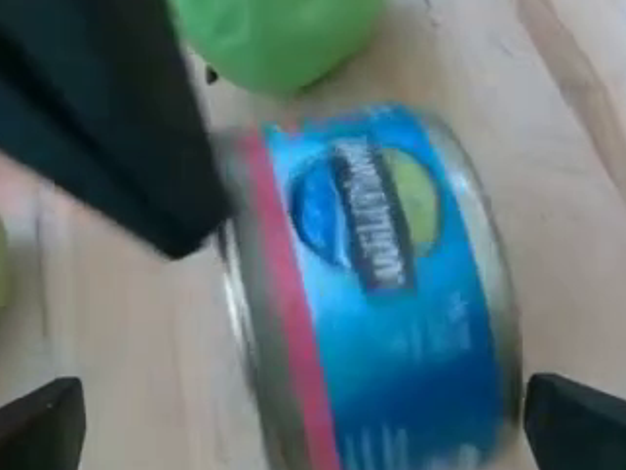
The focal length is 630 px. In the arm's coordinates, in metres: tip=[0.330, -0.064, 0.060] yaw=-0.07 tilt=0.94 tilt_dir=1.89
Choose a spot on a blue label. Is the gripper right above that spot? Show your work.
Blue label: pixel (377, 301)
Going straight down, the gripper lands at: (305, 397)
Gap right in the image ≈ 0.016 m
Gap up in the image ≈ 0.011 m
Image right, in the arm's axes = (cos(yaw), sin(yaw)) = (cos(-0.07), sin(-0.07)) = (0.998, -0.070)
Image up, in the arm's axes = (-sin(yaw), cos(yaw)) = (0.070, 0.998)
Move = gap right × image right + gap up × image up = 0.016 × (0.998, -0.070) + 0.011 × (0.070, 0.998) = (0.017, 0.010) m
Goal = tip + move = (0.330, -0.064) + (0.017, 0.010) = (0.347, -0.054) m
Distance to move = √(0.017² + 0.010²) = 0.01972 m
Lined up (within 0.02 m)? 0.01972 < 0.02, so yes
